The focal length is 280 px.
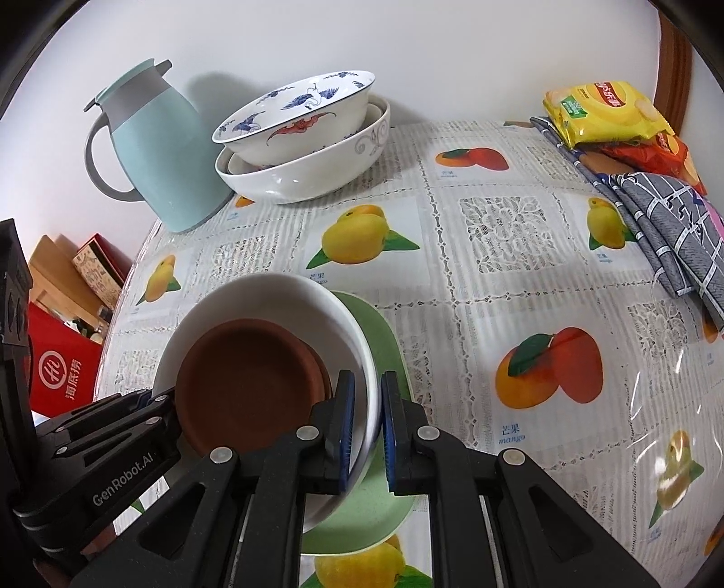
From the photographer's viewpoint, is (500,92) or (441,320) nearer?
(441,320)

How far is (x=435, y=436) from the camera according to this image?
75mm

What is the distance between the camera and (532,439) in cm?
13.0

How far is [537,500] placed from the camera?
50 millimetres

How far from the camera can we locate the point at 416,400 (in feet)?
0.51

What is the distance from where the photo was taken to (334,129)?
20.6 cm

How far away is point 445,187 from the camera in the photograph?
0.24m

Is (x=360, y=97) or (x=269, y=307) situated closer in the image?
(x=269, y=307)

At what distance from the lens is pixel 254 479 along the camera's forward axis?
0.208 ft

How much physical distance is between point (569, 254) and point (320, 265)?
205 millimetres

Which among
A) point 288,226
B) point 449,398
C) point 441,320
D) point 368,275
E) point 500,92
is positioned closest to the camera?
point 449,398

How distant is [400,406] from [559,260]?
0.18 metres

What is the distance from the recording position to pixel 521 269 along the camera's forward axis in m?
0.18

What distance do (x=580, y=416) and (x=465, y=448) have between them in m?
0.12

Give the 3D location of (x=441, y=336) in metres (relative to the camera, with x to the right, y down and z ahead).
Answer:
(0.047, 0.018, 0.173)

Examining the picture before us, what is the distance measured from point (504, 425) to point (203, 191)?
1.261ft

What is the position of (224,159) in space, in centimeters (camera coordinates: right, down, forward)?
(-15.9, -16.6, 24.8)
